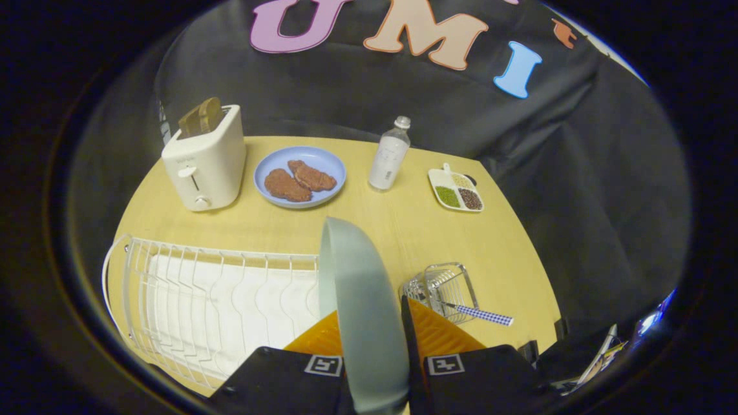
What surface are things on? They are on a light yellow, wood-toned table.
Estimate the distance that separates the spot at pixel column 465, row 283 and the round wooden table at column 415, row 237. Roughly 151 mm in a straight line.
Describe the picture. A gripper holds a pale green dish over a table with a white rack, a toaster, a plate of brown food, a bottle, a divided dish and a wire basket.
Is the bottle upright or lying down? Upright
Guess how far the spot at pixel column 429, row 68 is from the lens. I'd say 499 mm.
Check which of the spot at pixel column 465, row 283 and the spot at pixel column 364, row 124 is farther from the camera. The spot at pixel column 364, row 124 is farther.
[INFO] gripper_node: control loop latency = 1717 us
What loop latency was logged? 1717 us
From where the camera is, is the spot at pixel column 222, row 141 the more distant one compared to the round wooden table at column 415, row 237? no
